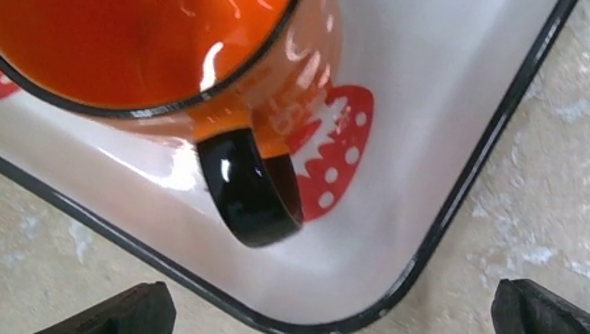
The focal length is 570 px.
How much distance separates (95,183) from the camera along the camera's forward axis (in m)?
0.219

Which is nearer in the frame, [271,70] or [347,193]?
[271,70]

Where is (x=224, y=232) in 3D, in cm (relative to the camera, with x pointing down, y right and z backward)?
(2.4, -2.5, -21.2)

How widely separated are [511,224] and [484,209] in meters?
0.011

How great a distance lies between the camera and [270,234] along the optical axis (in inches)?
5.74

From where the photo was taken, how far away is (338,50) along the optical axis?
0.206m

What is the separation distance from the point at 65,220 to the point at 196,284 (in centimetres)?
6.6

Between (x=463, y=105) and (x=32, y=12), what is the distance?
13.8cm

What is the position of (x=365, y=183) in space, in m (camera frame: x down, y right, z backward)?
(0.006, 0.026, -0.206)

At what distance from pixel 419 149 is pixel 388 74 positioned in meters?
0.031

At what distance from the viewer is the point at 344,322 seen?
0.187m

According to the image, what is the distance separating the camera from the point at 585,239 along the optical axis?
193mm

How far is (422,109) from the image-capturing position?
206mm

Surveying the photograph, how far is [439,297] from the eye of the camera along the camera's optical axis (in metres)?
0.200

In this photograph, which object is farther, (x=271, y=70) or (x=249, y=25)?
(x=249, y=25)

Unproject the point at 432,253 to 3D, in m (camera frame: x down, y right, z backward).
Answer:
(0.029, 0.047, -0.186)

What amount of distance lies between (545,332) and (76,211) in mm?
164

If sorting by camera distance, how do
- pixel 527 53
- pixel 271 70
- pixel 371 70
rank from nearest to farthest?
1. pixel 271 70
2. pixel 527 53
3. pixel 371 70

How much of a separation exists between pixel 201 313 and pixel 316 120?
8.4cm

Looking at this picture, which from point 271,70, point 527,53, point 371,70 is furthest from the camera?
point 371,70

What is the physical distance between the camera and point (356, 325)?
0.610 feet

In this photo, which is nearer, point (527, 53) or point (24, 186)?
point (527, 53)

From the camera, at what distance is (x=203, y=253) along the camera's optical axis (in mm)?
207
